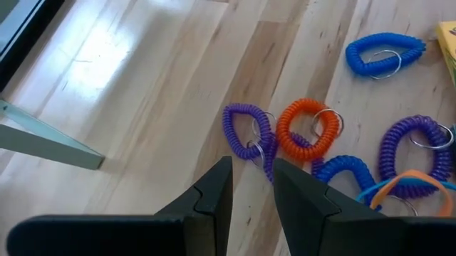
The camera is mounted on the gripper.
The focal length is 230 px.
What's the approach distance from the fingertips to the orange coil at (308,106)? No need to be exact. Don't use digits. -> four inches
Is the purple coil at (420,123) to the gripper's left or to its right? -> right
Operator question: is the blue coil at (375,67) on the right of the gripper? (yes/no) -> yes
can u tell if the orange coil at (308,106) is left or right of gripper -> right
